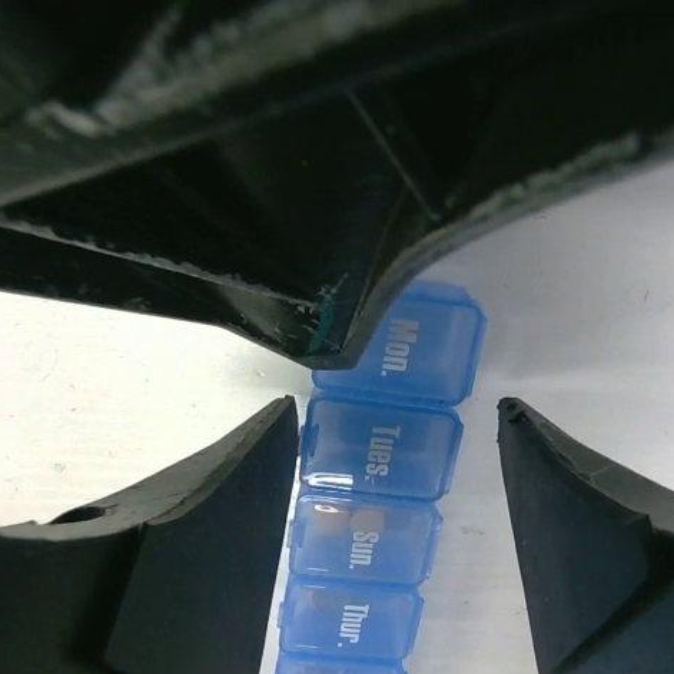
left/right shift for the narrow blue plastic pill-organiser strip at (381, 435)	0.4 centimeters to the left
